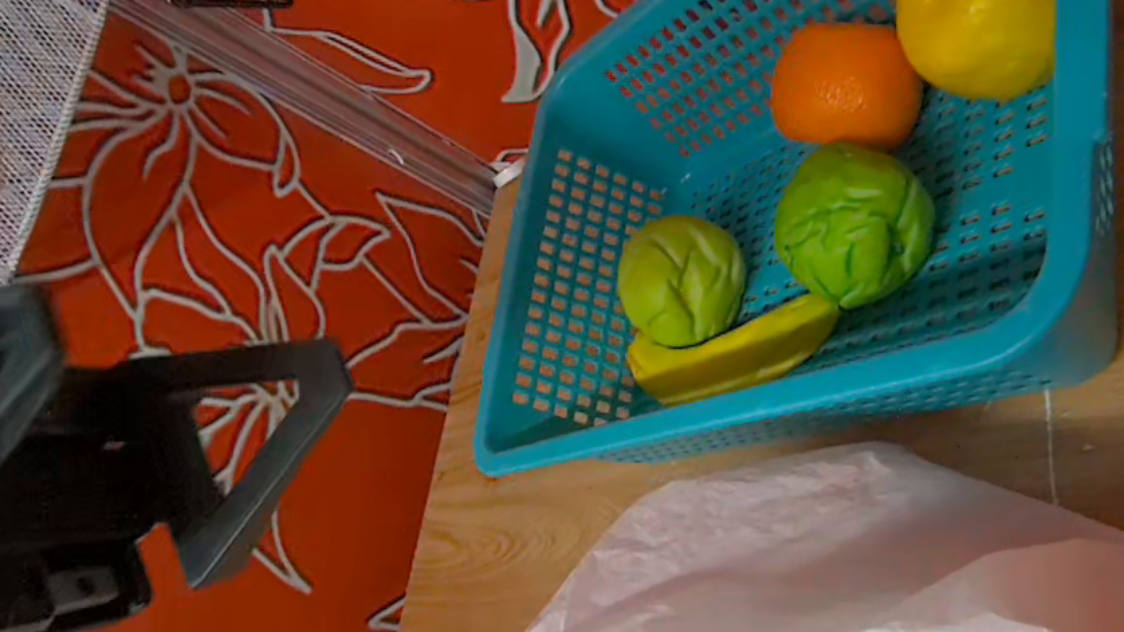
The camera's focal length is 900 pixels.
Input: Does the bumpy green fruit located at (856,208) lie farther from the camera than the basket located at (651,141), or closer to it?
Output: closer
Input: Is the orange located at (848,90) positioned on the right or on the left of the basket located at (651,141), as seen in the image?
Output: right
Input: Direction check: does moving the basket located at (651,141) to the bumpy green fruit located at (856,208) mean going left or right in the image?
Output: right
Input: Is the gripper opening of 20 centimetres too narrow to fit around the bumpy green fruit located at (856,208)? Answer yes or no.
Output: No
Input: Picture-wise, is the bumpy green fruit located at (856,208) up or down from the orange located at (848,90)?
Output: down
